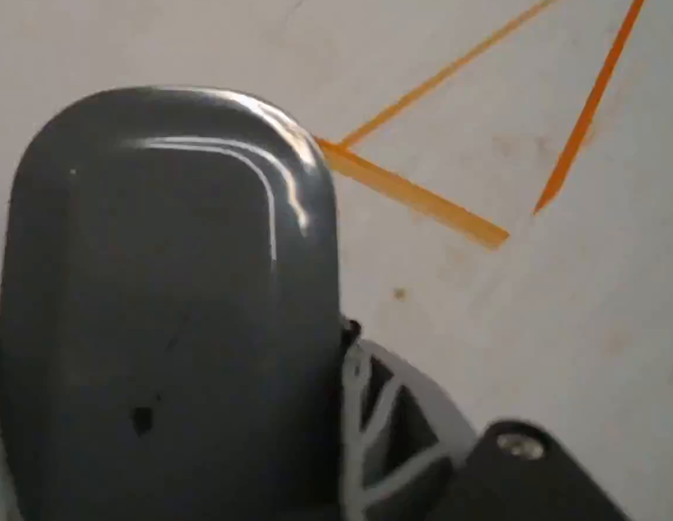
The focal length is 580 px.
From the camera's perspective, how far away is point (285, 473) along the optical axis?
0.097 metres

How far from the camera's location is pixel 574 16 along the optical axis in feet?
0.420

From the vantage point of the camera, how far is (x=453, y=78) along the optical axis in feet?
0.419

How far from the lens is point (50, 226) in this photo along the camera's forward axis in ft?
0.297

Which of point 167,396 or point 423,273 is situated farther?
point 423,273

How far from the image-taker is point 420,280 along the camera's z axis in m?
0.129

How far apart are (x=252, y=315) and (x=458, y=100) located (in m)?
0.067

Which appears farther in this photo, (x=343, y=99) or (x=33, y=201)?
(x=343, y=99)

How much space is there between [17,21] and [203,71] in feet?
0.172

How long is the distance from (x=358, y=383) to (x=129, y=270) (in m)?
0.042

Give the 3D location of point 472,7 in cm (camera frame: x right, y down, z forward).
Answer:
(3.2, -5.5, 12.7)

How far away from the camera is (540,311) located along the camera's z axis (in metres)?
0.130

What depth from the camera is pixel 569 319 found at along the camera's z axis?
130mm

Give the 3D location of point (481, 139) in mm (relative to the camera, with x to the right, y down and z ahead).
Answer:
(32, -26, 129)

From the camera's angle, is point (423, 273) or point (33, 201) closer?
point (33, 201)

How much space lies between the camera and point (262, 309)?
9.7 cm

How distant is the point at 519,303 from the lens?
130 millimetres

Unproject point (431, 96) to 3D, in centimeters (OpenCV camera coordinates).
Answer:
(2.2, -3.5, 12.8)

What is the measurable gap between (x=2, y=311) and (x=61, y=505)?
0.034 meters

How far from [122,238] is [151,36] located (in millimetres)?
61

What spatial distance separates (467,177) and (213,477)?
0.080 m
